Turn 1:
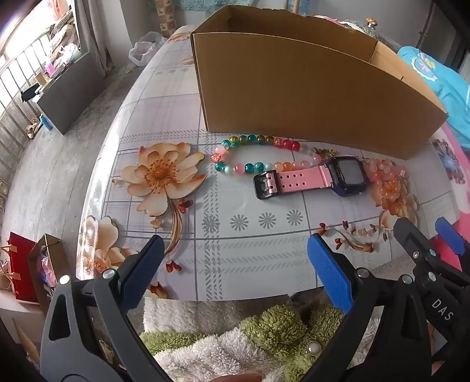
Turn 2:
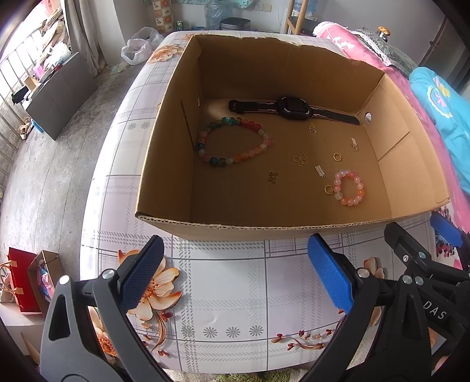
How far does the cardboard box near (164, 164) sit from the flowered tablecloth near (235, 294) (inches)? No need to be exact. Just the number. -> 6
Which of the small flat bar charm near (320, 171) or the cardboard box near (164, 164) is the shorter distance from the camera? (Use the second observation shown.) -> cardboard box
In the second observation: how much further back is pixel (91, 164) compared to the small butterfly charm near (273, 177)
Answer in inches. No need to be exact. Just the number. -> 21
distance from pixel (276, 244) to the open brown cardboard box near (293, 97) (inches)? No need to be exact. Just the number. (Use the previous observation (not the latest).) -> 5
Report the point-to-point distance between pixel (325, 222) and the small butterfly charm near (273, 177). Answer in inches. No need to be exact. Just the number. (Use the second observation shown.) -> 3
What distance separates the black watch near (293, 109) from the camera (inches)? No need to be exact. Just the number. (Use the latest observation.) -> 10
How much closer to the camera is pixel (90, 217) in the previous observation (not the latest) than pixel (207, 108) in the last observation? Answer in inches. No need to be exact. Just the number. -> 4
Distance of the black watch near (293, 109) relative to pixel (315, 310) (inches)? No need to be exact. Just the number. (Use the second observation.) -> 11
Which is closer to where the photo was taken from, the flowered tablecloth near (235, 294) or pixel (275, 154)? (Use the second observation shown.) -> flowered tablecloth near (235, 294)
